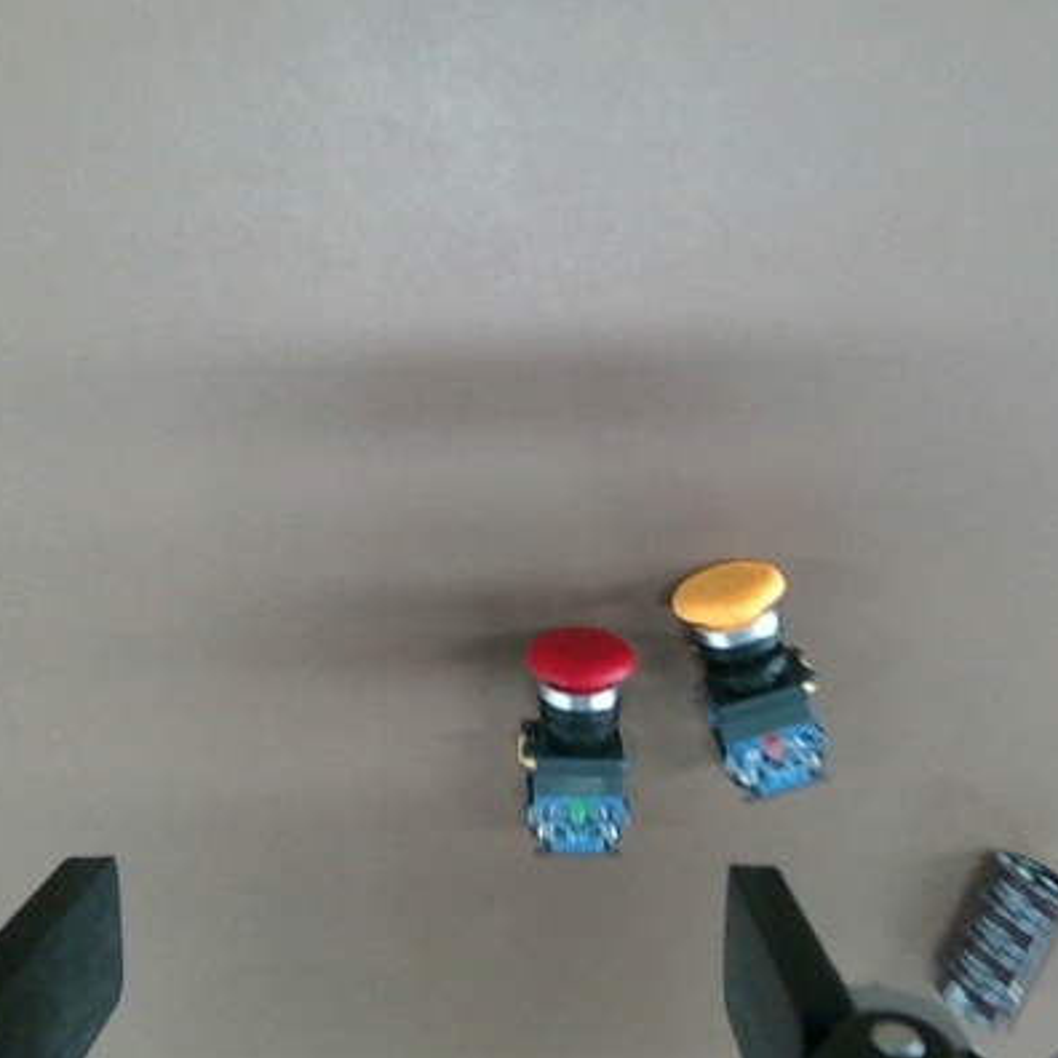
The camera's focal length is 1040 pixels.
With left and right reversed by mistake, which of the yellow button at pixel (749, 671) or the small dark cylinder at pixel (1003, 931) would be picked as 'the one on the right'?
the yellow button
Seen from the camera, does reaching the small dark cylinder at pixel (1003, 931) from its left put the hand between the yellow button at pixel (749, 671) and the small dark cylinder at pixel (1003, 931)?
yes
